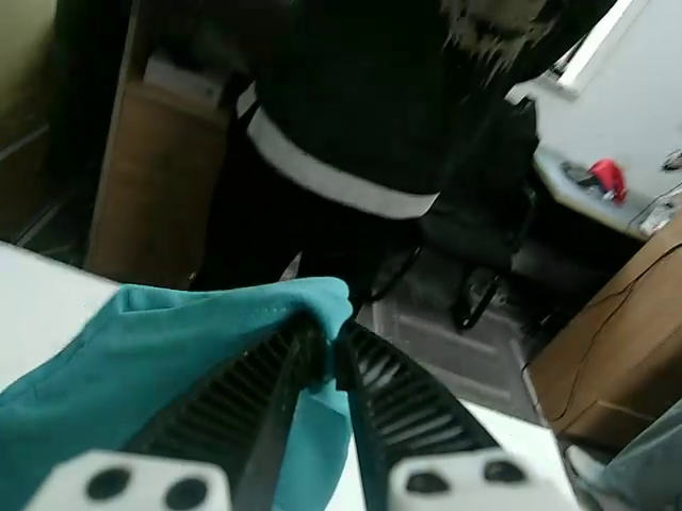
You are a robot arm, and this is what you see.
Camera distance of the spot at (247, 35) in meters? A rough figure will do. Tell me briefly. It's about 1.0m away.
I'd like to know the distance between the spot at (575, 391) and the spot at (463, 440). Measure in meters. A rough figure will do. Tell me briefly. 2.0m or so.
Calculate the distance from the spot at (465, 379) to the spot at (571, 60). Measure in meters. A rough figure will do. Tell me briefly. About 1.5m apart.
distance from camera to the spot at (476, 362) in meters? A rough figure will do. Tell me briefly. Its depth is about 1.9m.
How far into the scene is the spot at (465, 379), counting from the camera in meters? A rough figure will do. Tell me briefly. Close to 1.8m.
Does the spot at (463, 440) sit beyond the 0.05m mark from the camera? Yes
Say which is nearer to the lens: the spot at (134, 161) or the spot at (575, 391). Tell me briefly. Looks like the spot at (134, 161).
